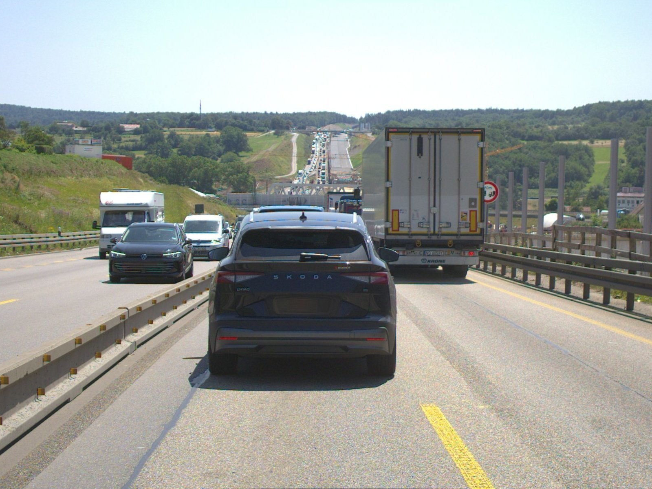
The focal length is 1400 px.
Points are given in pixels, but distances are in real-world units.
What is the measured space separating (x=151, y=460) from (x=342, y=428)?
5.91 ft

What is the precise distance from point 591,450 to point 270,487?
2599 millimetres

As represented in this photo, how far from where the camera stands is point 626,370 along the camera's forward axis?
14749 mm

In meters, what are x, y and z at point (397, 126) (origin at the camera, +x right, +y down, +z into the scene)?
(1.84, -3.03, 36.05)

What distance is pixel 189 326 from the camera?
19626mm

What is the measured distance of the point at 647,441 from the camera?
998cm

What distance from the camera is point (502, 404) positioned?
11.8 metres

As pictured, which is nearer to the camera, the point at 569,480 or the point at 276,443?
the point at 569,480

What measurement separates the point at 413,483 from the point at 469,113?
28343mm

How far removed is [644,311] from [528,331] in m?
5.55

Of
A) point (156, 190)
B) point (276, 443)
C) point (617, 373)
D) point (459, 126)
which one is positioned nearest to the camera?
point (276, 443)

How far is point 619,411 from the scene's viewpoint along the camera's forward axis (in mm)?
11502

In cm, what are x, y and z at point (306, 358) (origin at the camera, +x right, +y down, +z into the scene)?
(-18, 103, 1261)

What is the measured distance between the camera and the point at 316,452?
9215 mm

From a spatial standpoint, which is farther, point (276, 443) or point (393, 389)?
point (393, 389)

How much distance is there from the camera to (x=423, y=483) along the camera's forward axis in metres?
8.22

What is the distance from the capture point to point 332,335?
40.7ft

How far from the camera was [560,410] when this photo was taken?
11.5 meters

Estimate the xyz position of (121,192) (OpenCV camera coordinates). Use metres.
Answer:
(-8.58, -2.14, 58.62)

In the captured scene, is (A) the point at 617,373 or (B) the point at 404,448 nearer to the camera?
(B) the point at 404,448

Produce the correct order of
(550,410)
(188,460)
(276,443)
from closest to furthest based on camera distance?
(188,460)
(276,443)
(550,410)

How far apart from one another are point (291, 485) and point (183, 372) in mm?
6018

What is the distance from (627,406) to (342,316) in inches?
102
